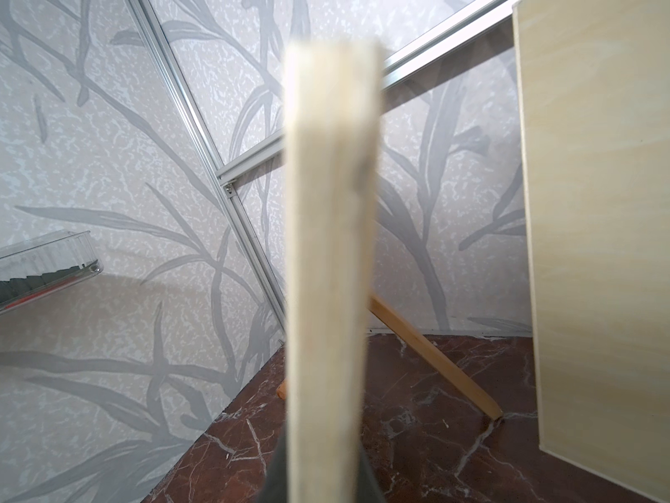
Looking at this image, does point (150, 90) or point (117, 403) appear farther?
point (150, 90)

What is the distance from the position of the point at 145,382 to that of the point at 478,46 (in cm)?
69.6

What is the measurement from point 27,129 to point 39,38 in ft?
0.502

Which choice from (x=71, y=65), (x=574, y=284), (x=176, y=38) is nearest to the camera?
(x=574, y=284)

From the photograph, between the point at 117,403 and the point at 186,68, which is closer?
the point at 117,403

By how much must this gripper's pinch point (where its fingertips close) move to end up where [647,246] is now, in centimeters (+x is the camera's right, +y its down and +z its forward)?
(17.6, -5.4, 7.2)

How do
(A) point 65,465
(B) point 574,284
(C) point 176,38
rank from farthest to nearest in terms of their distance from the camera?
(C) point 176,38 > (A) point 65,465 > (B) point 574,284

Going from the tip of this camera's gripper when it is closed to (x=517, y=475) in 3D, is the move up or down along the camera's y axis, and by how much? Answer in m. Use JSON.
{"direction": "down", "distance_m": 0.146}

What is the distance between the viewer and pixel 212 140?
625 millimetres

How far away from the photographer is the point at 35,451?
37.1 cm

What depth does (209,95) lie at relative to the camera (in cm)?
57.9

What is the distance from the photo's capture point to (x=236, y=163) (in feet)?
1.876

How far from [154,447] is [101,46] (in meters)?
0.696

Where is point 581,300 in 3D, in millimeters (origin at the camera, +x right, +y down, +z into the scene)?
(155, 29, 190)

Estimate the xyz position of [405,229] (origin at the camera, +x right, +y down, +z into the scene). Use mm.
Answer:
(118, -34, 492)

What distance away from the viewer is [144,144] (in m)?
0.541

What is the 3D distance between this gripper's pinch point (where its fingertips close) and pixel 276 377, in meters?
0.507

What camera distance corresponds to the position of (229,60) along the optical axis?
1.712 feet

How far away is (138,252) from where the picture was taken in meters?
0.507

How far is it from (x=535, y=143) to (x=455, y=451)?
0.963 feet

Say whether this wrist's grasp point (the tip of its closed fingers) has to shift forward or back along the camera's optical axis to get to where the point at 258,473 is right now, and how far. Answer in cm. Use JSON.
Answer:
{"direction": "back", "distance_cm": 3.1}

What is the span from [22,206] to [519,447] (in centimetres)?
71.1

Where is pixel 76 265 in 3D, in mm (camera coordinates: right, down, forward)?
(-351, 18, 359)

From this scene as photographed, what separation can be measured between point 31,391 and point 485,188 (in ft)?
2.302

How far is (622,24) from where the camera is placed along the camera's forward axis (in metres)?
0.168

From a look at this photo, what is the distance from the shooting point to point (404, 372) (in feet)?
1.455
